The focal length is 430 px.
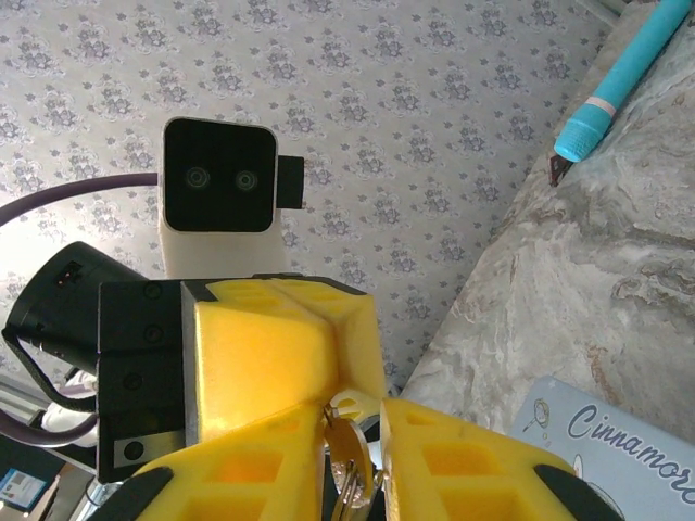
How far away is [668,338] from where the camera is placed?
306mm

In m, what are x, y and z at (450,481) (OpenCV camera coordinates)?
(0.014, 0.031, 0.060)

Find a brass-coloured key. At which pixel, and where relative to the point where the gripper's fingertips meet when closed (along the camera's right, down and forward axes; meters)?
[348,445], offset (-0.001, 0.005, -0.002)

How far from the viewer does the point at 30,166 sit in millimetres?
655

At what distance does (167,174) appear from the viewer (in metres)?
0.150

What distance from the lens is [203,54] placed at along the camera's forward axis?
2.139 feet

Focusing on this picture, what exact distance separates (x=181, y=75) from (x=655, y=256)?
0.662 meters

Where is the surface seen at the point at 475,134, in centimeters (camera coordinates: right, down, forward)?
(20.8, -21.0, 69.7)

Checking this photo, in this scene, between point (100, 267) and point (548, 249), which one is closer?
point (100, 267)

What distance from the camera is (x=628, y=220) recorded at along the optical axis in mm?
404

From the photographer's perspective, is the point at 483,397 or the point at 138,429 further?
the point at 483,397

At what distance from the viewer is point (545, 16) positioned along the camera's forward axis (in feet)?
2.229

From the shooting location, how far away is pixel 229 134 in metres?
0.156

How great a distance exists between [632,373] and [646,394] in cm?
2.2

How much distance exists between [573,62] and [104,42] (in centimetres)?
74.5

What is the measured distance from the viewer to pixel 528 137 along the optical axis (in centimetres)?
70.4

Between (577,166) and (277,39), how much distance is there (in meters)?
0.477

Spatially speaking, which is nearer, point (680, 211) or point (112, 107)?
point (680, 211)
